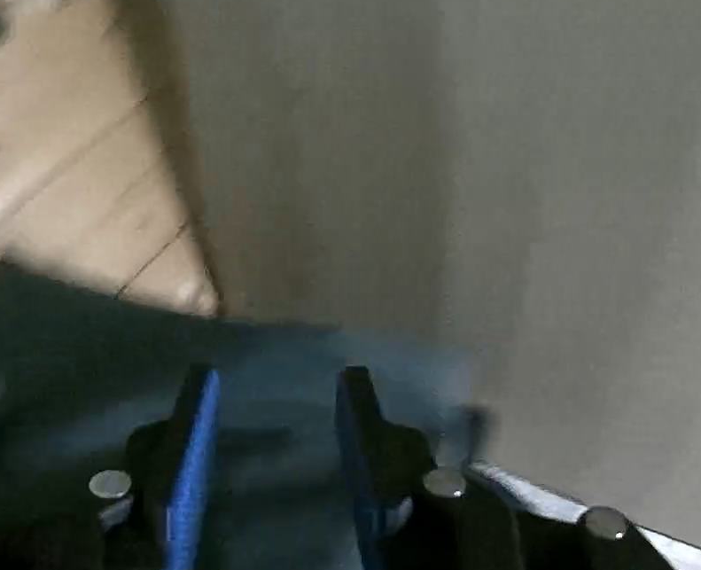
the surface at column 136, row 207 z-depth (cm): 35.3
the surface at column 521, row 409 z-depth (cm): 25.7
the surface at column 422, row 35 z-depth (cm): 18.7
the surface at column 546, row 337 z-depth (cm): 22.5
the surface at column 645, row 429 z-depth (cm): 21.4
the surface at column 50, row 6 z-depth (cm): 27.9
